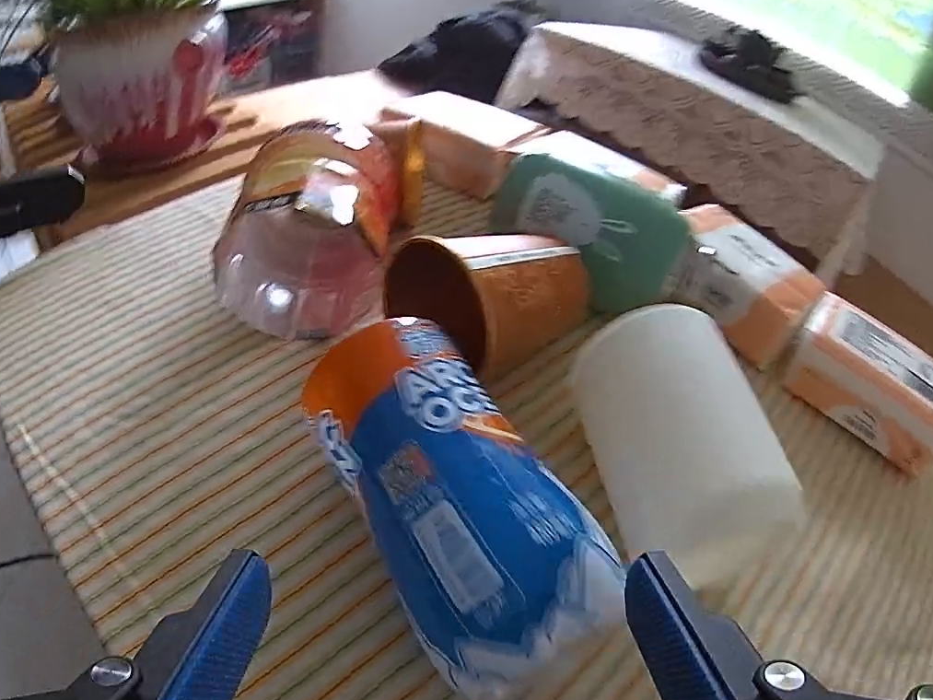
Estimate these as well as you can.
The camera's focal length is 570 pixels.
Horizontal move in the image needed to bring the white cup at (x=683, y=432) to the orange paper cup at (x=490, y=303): left.
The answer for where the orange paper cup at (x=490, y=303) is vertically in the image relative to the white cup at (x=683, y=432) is up.
